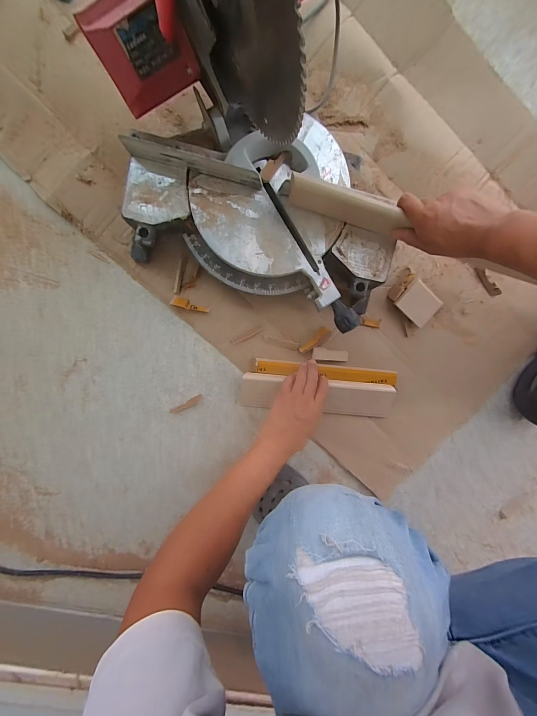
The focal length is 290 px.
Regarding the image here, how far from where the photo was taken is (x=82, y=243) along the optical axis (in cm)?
53.6

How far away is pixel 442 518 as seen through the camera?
636 millimetres

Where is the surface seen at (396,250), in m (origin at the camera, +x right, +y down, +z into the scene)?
(0.251, -0.210, 0.572)

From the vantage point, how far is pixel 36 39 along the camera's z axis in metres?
0.474

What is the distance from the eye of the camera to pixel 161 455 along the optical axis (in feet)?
1.951

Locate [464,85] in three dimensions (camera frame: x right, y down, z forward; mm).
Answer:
(342, -475, 510)

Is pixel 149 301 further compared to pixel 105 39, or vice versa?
pixel 149 301

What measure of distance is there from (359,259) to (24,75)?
2.059 ft

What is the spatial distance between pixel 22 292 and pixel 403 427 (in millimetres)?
775

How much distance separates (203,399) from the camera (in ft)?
1.941

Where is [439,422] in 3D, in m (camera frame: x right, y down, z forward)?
(0.353, 0.132, 0.605)

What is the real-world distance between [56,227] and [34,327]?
0.187m

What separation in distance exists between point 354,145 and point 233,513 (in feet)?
2.140

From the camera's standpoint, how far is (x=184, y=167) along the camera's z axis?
17.81 inches

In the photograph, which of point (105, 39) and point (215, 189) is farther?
point (215, 189)

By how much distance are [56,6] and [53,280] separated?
43.2cm

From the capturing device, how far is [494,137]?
0.527 metres

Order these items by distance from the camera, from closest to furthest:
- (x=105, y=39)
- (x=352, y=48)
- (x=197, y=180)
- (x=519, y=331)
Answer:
(x=105, y=39) < (x=197, y=180) < (x=352, y=48) < (x=519, y=331)

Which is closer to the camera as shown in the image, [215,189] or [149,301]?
[215,189]

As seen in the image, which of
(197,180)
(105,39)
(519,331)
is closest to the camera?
(105,39)

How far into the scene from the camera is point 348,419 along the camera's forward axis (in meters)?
0.603

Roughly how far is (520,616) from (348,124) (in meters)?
0.735

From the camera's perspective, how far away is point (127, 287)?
555 millimetres
